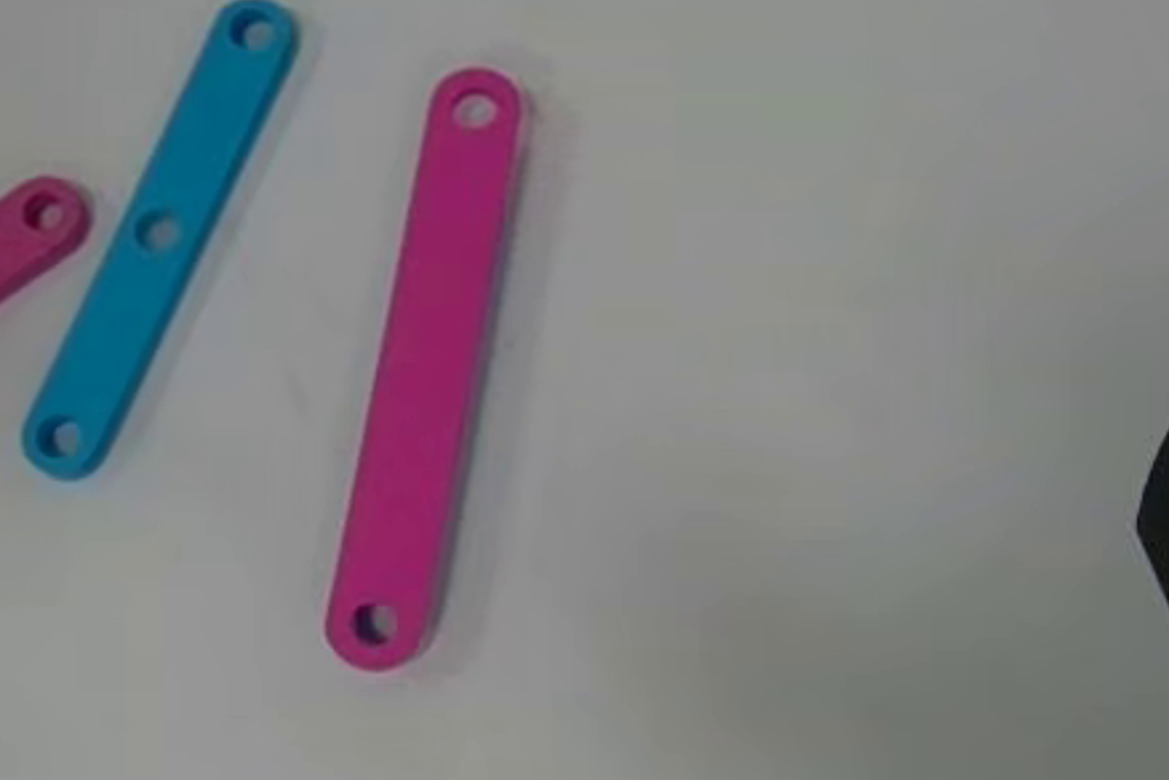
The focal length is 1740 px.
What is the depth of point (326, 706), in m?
0.364
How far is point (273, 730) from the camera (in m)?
0.365
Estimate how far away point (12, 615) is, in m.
0.380
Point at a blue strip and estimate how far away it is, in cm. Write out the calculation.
Pixel: (244, 57)
Endpoints: (49, 474), (272, 3)
Span in the image = sqrt((272 - 49)^2 + (474 - 3)^2) = 521 px
True span: about 11.9 cm
Depth = focal length * true span / span in the image = 1740 * 11.9 / 521 = 39.7 cm
